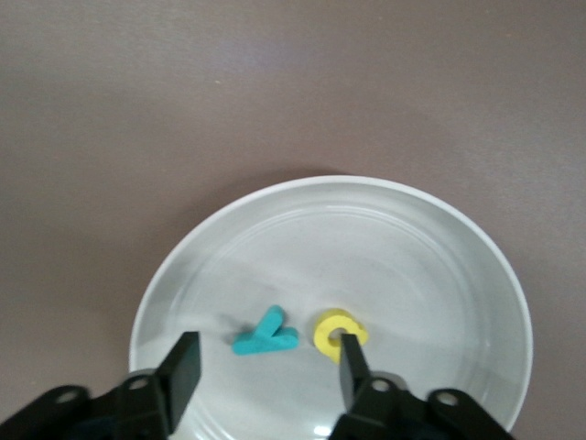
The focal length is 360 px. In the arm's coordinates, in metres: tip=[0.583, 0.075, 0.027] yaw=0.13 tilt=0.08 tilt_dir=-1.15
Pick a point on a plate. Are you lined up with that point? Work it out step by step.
Plate: at (367, 247)
Spot straight below the gripper: (273, 328)
Offset right in the image: about 0.049 m
Offset up in the image: about 0.042 m
Image right, in the arm's axes = (cos(yaw), sin(yaw)) = (cos(0.13), sin(0.13)) = (0.992, 0.130)
Image up, in the arm's axes = (-sin(yaw), cos(yaw)) = (-0.130, 0.992)
Move = offset right * image right + offset up * image up = 0.049 * (0.992, 0.130) + 0.042 * (-0.130, 0.992) = (0.043, 0.048) m
Target = tip + move = (0.583, 0.075) + (0.043, 0.048) = (0.626, 0.123) m
Distance to move = sqrt(0.043^2 + 0.048^2) = 0.064 m
Lined up (within 0.02 m)? 0.064 >= 0.02, so no
